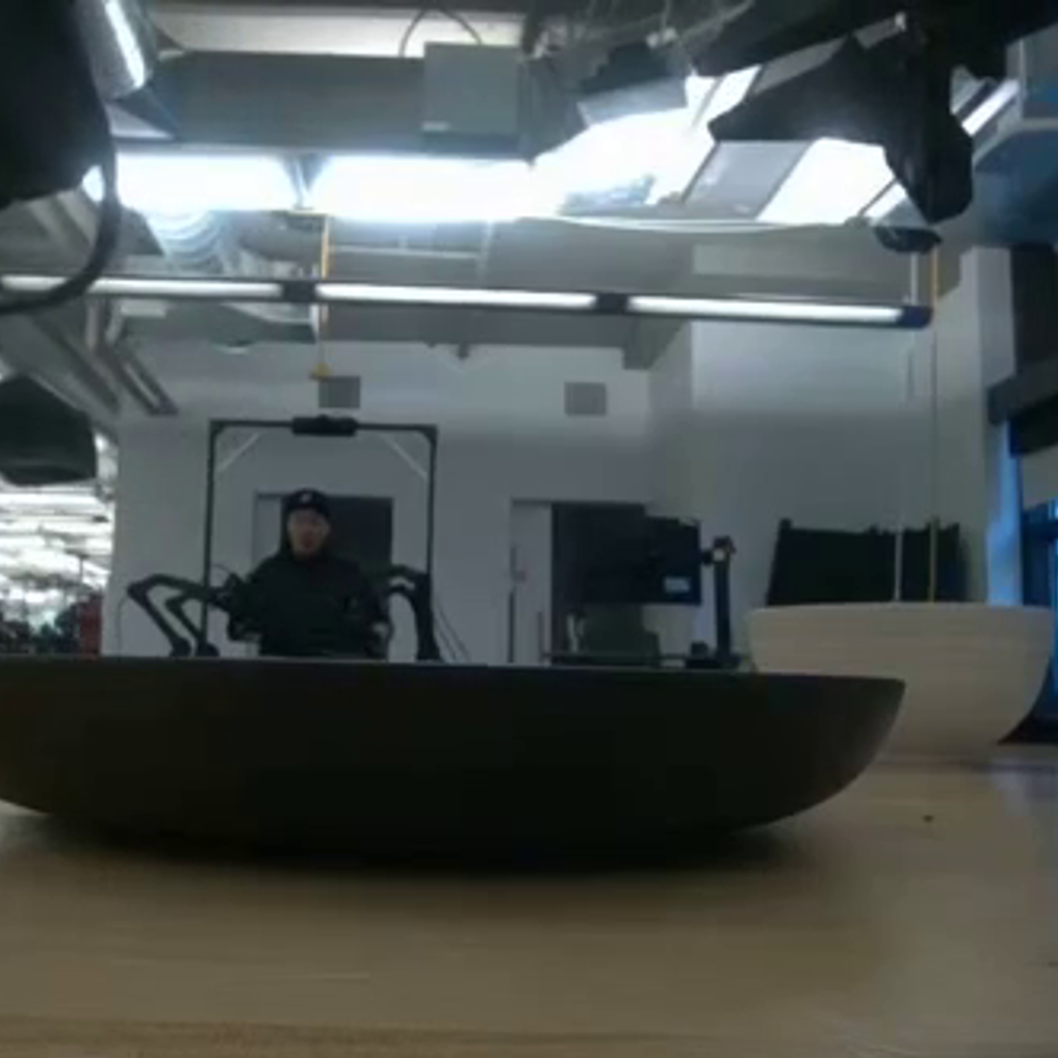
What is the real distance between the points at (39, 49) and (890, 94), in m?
0.320
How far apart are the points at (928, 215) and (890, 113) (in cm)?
5.8
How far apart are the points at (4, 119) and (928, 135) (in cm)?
37.6
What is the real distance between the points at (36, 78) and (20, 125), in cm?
1.8
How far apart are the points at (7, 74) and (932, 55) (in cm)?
34.7
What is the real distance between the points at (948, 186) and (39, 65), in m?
0.358
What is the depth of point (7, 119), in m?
0.261
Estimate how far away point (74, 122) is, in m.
0.288
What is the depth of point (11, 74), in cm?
26.3
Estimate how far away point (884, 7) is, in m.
0.369
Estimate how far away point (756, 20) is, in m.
0.395
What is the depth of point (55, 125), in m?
0.279
